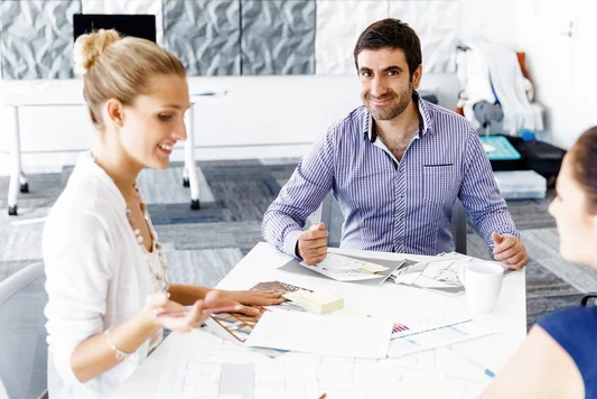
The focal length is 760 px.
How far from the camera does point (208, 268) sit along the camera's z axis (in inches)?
155

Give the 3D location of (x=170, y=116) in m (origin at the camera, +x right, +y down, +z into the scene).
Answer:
(-0.25, -0.17, 1.52)

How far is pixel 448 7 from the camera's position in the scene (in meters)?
6.28

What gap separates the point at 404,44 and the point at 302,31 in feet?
12.4

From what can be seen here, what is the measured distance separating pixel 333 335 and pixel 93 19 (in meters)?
3.92

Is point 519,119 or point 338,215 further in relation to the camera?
point 519,119

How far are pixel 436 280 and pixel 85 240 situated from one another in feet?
2.81

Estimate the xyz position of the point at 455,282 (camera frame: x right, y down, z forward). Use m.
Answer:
(0.38, 0.20, 1.83)

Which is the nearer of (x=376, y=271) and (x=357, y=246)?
(x=376, y=271)

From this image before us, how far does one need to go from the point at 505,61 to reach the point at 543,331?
16.8 ft

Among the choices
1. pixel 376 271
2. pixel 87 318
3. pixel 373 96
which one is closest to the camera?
pixel 87 318

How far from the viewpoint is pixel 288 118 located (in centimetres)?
626

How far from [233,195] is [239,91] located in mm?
1204

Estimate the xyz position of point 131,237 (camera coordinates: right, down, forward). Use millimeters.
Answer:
(-328, 74, 1500)

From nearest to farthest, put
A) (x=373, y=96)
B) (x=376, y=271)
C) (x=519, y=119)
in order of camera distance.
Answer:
1. (x=376, y=271)
2. (x=373, y=96)
3. (x=519, y=119)

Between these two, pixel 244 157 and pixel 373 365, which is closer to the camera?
pixel 373 365

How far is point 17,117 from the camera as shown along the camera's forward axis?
4.75 meters

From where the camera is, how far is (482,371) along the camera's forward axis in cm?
141

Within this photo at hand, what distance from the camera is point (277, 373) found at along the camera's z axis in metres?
1.38

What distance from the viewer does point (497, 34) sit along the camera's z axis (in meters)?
6.24

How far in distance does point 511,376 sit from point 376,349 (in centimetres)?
44

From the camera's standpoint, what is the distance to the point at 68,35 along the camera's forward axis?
572 centimetres

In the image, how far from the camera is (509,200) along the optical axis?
5.19m
